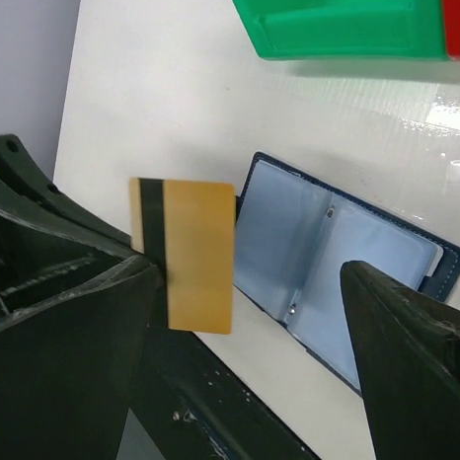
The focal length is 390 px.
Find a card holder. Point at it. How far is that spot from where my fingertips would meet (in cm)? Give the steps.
Where the fingertips would meet: pixel (246, 268), depth ≈ 14.9 cm
Card holder: pixel (300, 227), depth ≈ 25.4 cm
Ahead = object depth - fingertip depth = 25.4 - 14.9 = 10.5 cm
Right of the fingertips ≈ 3.4 cm
Down from the fingertips ≈ -1.4 cm
Total distance = sqrt(ahead^2 + right^2 + down^2) = sqrt(10.5^2 + 3.4^2 + (-1.4)^2) = 11.1 cm
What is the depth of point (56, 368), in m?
0.08
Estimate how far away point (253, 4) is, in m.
0.22
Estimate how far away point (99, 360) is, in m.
0.10
